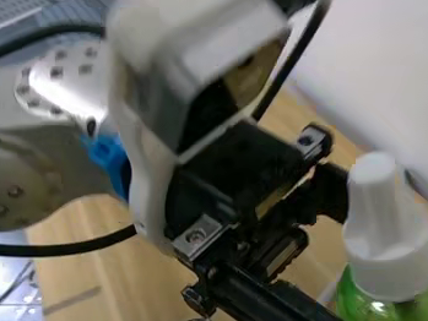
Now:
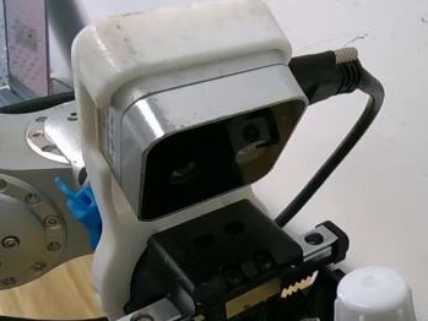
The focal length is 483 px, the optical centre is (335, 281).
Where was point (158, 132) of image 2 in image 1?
moved
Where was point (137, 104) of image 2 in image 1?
moved
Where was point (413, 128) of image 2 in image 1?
out of view
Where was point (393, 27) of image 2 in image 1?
out of view
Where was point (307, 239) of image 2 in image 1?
moved
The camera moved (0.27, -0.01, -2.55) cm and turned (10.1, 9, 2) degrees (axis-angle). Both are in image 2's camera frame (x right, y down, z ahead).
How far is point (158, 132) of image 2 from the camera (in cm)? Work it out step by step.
Match in image 1: it moved, so can't triangulate
Depth by eye ≈ 9.1 cm
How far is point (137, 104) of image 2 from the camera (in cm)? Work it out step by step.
Match in image 1: it moved, so can't triangulate
Depth by eye ≈ 9.0 cm
